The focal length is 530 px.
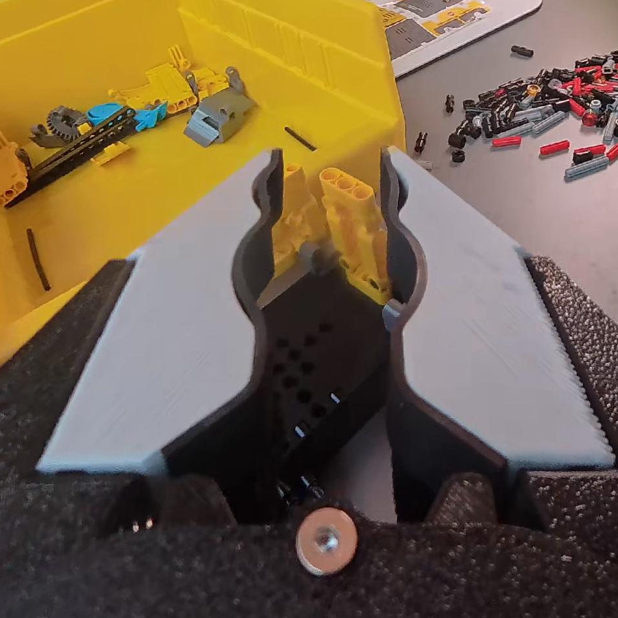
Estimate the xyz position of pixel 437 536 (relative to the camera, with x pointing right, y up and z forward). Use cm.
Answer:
(1.3, -2.2, 5.7)

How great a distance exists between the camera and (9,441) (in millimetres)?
72

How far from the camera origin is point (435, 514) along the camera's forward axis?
63 mm

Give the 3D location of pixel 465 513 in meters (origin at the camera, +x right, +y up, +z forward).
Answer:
(0.017, -0.021, 0.062)

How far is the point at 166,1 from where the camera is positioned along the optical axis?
398 mm

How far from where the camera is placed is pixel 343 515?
6.1 cm

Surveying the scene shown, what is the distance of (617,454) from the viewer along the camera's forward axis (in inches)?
2.63

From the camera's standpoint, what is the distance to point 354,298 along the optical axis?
0.701 ft

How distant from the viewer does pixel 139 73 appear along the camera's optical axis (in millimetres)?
423

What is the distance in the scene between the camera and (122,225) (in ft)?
1.044

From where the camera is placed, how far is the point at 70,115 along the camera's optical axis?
0.395 meters

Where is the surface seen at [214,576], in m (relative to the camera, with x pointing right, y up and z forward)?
(-0.009, -0.024, 0.056)
